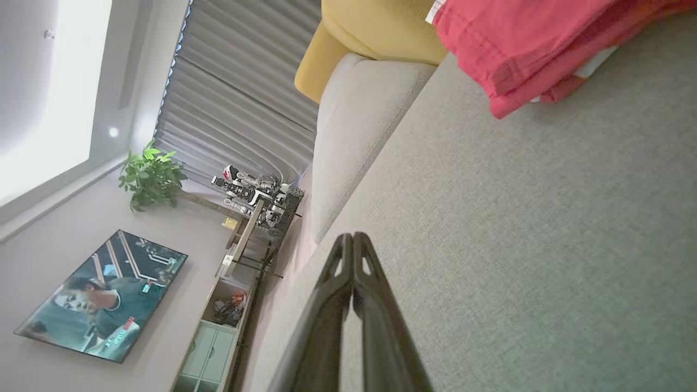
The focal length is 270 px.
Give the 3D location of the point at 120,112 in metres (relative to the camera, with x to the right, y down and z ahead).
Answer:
(-2.788, -1.282, 3.180)

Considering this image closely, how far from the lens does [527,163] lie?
19.0 centimetres

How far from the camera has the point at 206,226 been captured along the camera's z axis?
11.125 feet

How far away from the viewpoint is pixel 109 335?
2.037m

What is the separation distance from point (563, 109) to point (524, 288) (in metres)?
0.126

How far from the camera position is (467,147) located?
25.0cm

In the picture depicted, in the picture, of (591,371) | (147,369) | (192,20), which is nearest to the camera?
(591,371)

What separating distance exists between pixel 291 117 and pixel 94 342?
312.8 centimetres

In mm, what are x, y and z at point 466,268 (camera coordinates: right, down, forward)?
(87, 38, 201)

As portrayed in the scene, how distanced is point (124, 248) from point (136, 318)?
2.577 feet

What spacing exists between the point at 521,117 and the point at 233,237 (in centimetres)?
332.0

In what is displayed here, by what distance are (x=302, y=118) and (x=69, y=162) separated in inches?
104.90

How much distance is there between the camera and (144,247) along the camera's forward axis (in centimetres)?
272.3

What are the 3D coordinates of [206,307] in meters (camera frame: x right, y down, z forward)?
(-1.253, 0.785, 2.340)

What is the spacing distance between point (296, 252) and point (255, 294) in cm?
112.0

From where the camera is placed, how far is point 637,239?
4.94 inches

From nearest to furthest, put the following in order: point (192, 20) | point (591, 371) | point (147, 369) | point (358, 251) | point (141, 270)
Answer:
point (358, 251) → point (591, 371) → point (147, 369) → point (141, 270) → point (192, 20)

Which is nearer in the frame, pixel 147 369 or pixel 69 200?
pixel 147 369

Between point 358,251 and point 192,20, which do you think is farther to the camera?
point 192,20

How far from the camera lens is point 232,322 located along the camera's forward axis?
248.3cm

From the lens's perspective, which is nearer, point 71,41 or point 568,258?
point 568,258

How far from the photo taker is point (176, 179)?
331.1 cm

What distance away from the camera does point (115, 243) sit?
8.495ft
